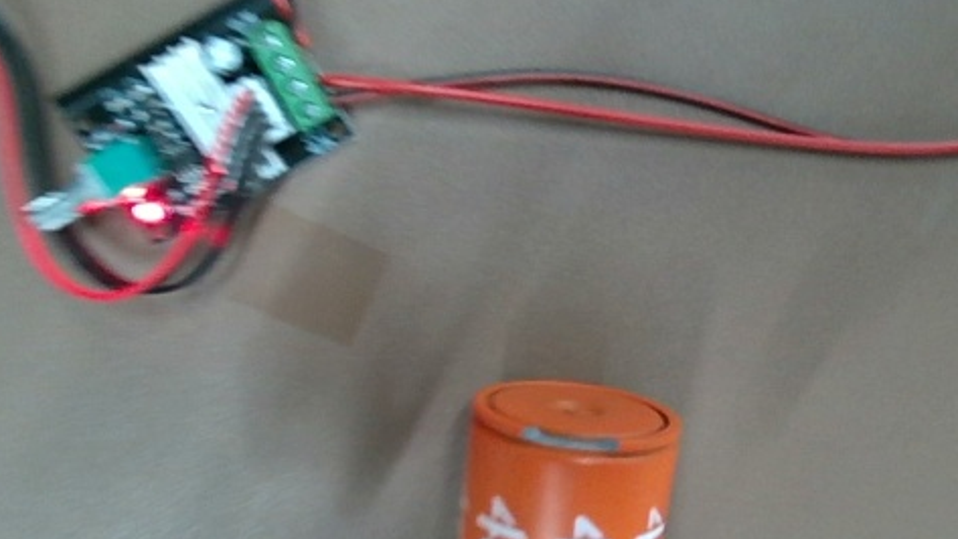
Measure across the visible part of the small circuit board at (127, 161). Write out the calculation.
Actual size ≈ 6.5 cm
Opposite edges: (29, 217), (311, 58)
Size in the image = √((311 - 29)² + (217 - 58)²) = 324 px
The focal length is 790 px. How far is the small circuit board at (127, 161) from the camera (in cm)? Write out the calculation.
Depth = focal length × actual size / size in the image = 790 × 6.5 / 324 = 15.8 cm
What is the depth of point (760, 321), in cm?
19.3
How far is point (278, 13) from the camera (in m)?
0.160
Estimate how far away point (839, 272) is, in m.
0.194
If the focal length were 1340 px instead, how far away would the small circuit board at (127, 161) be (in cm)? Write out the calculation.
Depth = focal length × actual size / size in the image = 1340 × 6.5 / 324 = 26.9 cm
